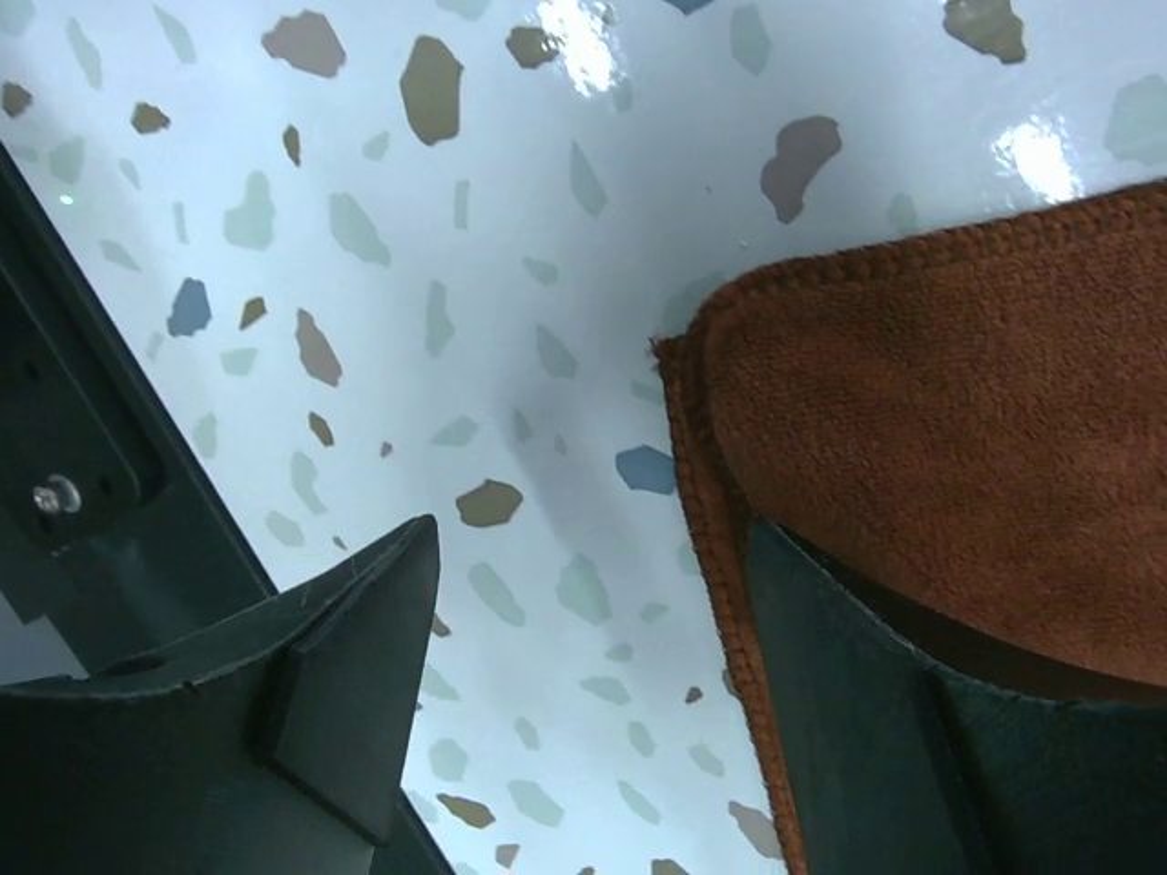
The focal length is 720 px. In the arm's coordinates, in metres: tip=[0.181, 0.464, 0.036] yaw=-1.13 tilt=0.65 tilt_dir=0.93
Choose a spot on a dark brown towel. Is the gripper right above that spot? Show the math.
Dark brown towel: pixel (938, 401)
Going straight down, the gripper lands at: (628, 492)
Gap right in the picture ≈ 0.064 m
Gap up in the picture ≈ 0.028 m
Picture right, in the arm's axes = (cos(yaw), sin(yaw)) = (cos(-1.13), sin(-1.13)) = (0.427, -0.904)
Picture up, in the arm's axes = (-sin(yaw), cos(yaw)) = (0.904, 0.427)
Move = gap right * picture right + gap up * picture up = 0.064 * (0.427, -0.904) + 0.028 * (0.904, 0.427) = (0.053, -0.046) m
Goal = tip + move = (0.181, 0.464) + (0.053, -0.046) = (0.234, 0.418) m
Length of the move = sqrt(0.053^2 + (-0.046)^2) = 0.070 m
Lined up (within 0.02 m)? 0.070 >= 0.02, so no
